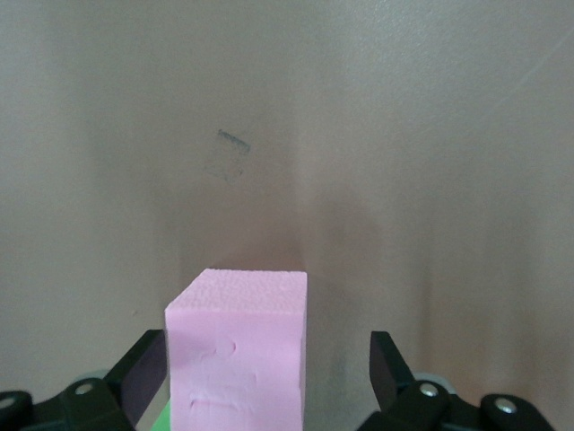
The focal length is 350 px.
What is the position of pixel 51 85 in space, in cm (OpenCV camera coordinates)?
(-13.6, -7.6, 19.6)

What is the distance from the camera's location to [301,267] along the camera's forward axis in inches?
7.85

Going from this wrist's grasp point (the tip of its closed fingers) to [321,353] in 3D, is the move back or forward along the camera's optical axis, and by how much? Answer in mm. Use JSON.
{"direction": "forward", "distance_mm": 41}

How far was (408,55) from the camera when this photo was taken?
17.9cm

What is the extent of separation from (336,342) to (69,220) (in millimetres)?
175

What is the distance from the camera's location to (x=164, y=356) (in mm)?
151

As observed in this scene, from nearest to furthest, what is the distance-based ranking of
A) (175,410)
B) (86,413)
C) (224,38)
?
(86,413)
(175,410)
(224,38)

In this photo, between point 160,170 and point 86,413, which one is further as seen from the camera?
point 160,170

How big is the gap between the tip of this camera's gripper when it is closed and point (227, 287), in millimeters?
36

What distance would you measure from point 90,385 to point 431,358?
175mm

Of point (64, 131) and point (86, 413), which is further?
point (64, 131)

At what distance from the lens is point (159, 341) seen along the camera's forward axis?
0.471 feet

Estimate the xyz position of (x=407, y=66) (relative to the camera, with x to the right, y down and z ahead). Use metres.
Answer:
(0.061, -0.079, 0.180)

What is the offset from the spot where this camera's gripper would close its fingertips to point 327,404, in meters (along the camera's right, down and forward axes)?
(0.033, 0.050, 0.046)

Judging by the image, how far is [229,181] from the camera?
0.196m

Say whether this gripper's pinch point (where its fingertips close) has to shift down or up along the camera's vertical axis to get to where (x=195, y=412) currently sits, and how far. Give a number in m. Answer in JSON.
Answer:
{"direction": "down", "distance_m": 0.021}

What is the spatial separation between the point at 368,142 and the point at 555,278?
0.127m

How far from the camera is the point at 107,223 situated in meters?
0.205

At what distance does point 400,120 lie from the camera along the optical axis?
0.184 metres

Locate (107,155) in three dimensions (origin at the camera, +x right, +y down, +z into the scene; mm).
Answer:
(-105, -37, 199)

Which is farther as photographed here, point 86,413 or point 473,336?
point 473,336

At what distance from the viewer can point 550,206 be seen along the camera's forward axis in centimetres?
18.4

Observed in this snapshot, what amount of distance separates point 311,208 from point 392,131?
60 mm

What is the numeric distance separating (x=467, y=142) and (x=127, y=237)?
0.198 meters

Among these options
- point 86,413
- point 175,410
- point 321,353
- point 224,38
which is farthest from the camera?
point 321,353

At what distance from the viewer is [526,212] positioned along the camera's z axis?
0.185 metres

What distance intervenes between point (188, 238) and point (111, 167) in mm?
60
